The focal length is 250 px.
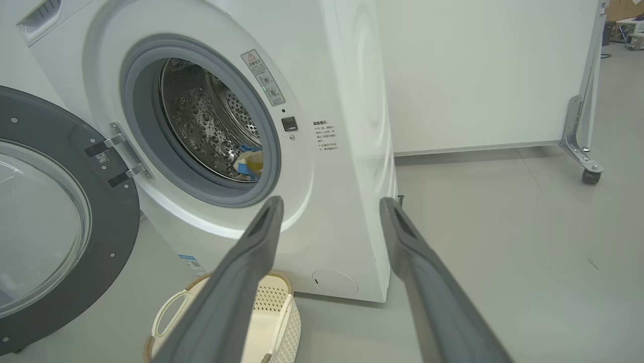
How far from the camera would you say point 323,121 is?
1.059 feet

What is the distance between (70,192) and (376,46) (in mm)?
646

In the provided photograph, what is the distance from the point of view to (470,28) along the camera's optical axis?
0.67 metres

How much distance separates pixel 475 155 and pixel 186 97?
998 mm

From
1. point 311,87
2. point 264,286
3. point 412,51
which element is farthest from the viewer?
point 412,51

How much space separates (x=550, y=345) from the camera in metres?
0.41

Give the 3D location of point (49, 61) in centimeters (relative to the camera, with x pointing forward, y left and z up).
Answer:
(38.5, 44.2, 19.2)

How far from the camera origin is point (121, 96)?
0.42 meters

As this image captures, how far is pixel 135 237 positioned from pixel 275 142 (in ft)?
1.26

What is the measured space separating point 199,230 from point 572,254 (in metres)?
0.84

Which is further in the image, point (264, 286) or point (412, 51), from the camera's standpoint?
point (412, 51)

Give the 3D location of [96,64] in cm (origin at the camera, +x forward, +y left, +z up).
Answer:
(38.2, 35.2, 18.2)

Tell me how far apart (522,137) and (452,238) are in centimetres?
45.2

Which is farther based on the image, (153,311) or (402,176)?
(402,176)

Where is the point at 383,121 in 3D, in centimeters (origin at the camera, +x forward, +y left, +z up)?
(59.5, -15.6, 13.8)

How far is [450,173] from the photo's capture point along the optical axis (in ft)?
2.91

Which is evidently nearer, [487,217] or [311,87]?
[311,87]

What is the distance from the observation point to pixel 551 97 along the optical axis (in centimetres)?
71.2

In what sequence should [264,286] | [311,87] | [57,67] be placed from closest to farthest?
[311,87]
[57,67]
[264,286]

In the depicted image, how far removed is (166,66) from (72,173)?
0.25 metres

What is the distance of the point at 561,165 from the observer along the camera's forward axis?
776 mm

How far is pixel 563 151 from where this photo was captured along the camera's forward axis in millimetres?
827

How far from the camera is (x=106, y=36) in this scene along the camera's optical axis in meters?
0.35
